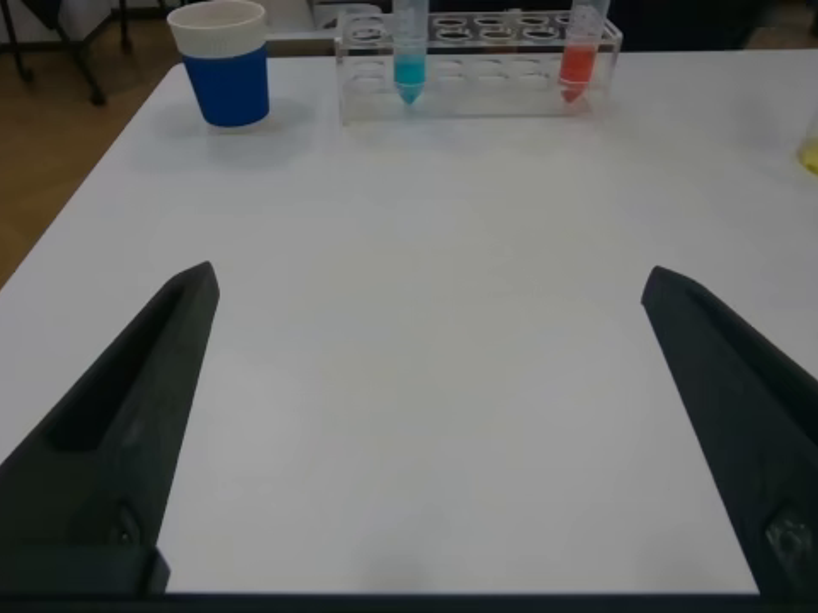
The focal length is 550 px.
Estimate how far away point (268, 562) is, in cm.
21.9
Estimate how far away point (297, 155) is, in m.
0.452
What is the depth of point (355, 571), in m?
0.216
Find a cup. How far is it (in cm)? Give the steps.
Position in the image: (217, 28)
Edges: (186, 68), (265, 60)
Size in pixels = √((265 - 186)² + (68 - 60)²) = 79 px
Actual size ≈ 6.4 cm
Distance from the camera = focal length × actual size / size in pixels = 550 × 6.4 / 79 = 44.6 cm
